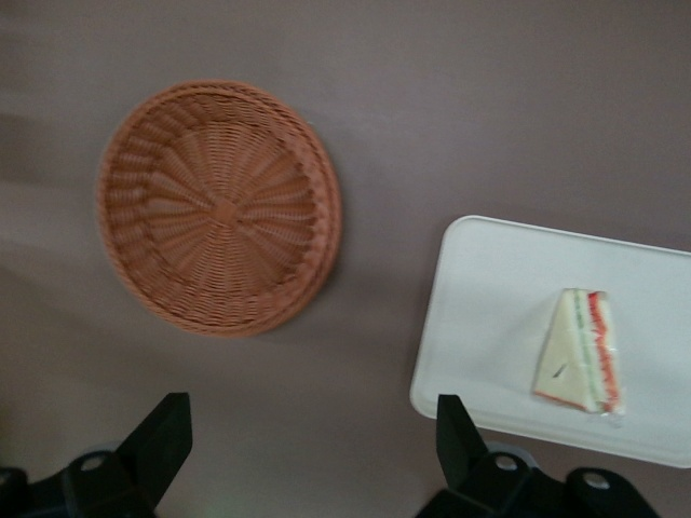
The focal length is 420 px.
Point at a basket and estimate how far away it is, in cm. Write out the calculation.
Location: (219, 199)
Endpoints: (219, 81), (219, 335)
Size in the image = 335 − 81 = 254 px
Physical size ≈ 28.7 cm
Distance = focal length × physical size ÷ size in the image = 420 × 28.7 ÷ 254 = 47.5 cm
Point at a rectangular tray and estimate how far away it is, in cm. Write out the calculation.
Location: (504, 272)
Endpoints: (548, 440), (589, 235)
Size in the image = √((589 − 548)² + (440 − 235)²) = 209 px
Physical size ≈ 26.6 cm
Distance = focal length × physical size ÷ size in the image = 420 × 26.6 ÷ 209 = 53.5 cm
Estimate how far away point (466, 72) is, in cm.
47.4
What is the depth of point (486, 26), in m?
0.463
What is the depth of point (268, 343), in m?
0.556
